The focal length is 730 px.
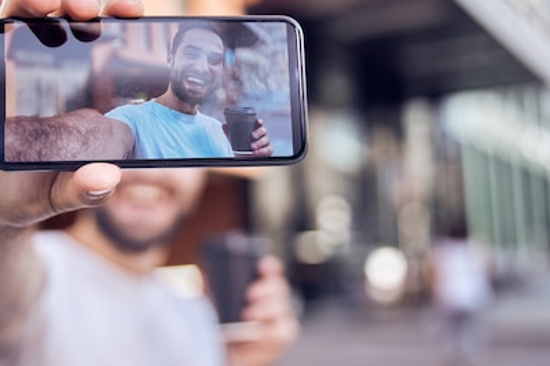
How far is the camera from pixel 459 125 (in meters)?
27.3

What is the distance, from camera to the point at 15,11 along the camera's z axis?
3.73 feet

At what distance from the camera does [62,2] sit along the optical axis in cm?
115

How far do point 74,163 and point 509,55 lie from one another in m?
17.2

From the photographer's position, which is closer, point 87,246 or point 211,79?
point 211,79

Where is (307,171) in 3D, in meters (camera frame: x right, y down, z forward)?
(0.79, -0.29, 18.15)

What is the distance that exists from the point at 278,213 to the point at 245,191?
125 centimetres

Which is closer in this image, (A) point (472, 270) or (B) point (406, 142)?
(A) point (472, 270)

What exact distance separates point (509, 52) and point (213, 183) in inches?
288

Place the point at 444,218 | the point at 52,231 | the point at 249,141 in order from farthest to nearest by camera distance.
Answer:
the point at 444,218
the point at 52,231
the point at 249,141

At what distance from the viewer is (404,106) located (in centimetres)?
2216

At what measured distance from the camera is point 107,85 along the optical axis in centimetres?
120

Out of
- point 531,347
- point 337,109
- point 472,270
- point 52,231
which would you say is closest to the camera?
point 52,231

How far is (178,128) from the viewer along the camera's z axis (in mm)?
1199

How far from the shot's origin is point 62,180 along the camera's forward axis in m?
1.14

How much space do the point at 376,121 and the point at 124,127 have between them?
20.9m

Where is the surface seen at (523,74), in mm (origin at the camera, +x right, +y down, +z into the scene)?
(6216, -2711, 18695)

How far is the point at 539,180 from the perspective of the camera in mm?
44267

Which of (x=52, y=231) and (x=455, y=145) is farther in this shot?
(x=455, y=145)

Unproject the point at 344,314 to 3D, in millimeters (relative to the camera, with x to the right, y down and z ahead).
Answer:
(1617, 3070, 17262)

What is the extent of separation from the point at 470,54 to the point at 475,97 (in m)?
12.4

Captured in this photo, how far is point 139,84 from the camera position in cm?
120

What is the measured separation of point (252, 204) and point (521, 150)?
86.9 ft
